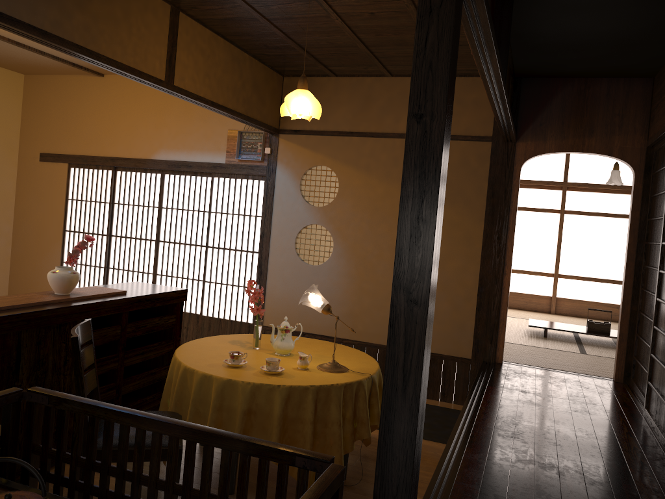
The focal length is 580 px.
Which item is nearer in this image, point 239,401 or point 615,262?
point 239,401

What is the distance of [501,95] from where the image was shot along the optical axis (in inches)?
137

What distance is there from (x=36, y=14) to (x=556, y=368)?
4.83 m

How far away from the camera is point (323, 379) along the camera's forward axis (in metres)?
3.28

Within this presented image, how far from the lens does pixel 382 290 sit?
5592 mm

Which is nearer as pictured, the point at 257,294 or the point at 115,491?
the point at 115,491

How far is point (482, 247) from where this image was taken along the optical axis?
5.28 meters

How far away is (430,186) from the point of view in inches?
60.9

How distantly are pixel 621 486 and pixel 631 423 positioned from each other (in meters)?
1.14

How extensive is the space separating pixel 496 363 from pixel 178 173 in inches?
154

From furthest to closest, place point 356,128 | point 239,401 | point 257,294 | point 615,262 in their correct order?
1. point 615,262
2. point 356,128
3. point 257,294
4. point 239,401

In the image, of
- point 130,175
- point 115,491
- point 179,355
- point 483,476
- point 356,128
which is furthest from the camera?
point 130,175

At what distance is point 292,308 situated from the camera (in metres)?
5.91

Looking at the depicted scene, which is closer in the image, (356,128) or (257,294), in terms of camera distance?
(257,294)

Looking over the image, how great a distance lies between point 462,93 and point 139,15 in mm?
2920

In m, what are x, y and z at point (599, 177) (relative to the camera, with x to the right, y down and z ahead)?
(5.92, -1.22, 12.78)

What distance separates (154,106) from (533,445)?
17.1ft

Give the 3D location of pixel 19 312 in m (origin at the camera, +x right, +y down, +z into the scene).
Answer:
(-1.65, 0.42, 3.03)

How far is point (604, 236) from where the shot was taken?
1267 cm

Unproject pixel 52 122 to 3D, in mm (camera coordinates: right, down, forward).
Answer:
(-3405, -1340, 6996)

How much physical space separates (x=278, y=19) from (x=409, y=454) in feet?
11.5

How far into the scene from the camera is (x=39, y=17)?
10.2ft

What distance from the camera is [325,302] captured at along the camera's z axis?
7.82m
